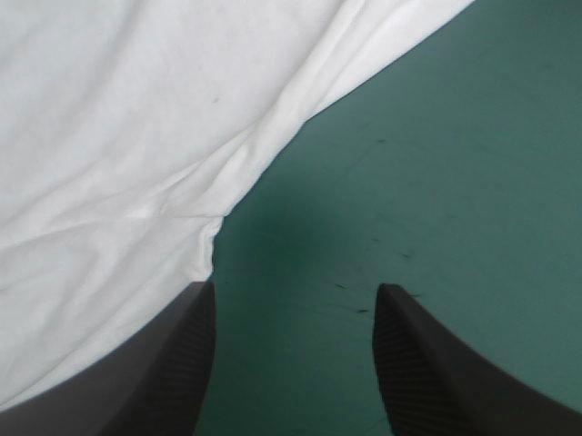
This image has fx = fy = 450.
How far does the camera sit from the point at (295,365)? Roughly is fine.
roughly 26 centimetres
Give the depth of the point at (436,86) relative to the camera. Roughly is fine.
roughly 26 centimetres
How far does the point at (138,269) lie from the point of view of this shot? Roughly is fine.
roughly 25 centimetres
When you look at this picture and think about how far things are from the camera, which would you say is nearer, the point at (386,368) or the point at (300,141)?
the point at (386,368)
